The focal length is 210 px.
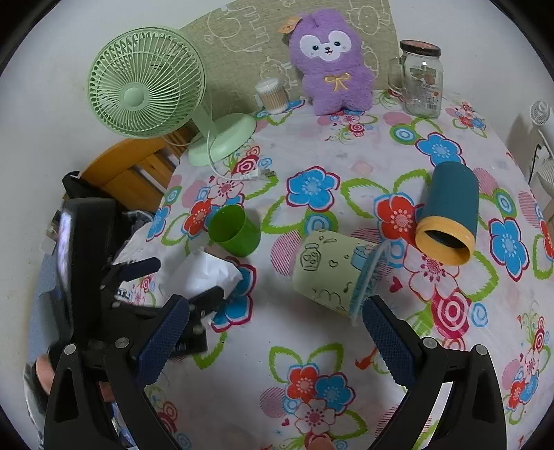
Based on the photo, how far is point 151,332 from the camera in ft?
0.23

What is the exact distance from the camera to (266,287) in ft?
0.78

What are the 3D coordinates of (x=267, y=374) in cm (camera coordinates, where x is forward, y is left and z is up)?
(18.9, 0.8, -14.2)

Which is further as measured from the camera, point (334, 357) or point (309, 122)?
point (309, 122)

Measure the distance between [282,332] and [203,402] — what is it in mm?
140

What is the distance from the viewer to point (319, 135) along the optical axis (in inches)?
13.08

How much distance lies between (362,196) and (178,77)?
12.22 inches

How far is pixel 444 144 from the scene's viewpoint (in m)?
0.23

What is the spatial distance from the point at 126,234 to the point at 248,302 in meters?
0.83

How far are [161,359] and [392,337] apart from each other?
3.94 inches

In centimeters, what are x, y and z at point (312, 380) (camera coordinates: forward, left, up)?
(17.2, -3.6, -14.0)

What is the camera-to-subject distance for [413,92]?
245 mm

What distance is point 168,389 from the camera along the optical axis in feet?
0.69

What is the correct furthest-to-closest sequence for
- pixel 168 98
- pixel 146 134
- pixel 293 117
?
1. pixel 293 117
2. pixel 146 134
3. pixel 168 98

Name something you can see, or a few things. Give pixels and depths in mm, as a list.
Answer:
- wooden chair (132,173): 628 mm
- green fan (149,90): 217 mm
- pale green cup (329,277): 156 mm

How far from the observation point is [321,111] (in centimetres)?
35.0

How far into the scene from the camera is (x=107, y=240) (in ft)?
0.30

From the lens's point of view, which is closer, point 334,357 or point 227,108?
point 334,357
